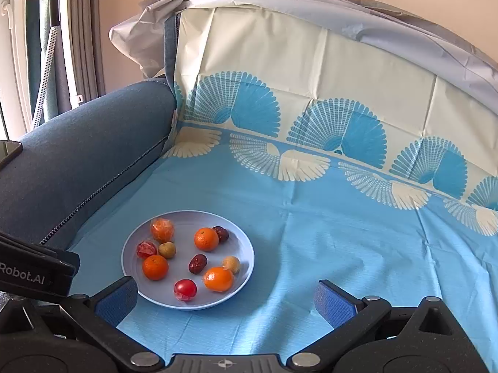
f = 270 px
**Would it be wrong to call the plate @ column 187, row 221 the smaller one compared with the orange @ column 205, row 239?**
yes

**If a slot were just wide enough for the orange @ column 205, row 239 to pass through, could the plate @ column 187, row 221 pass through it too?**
no

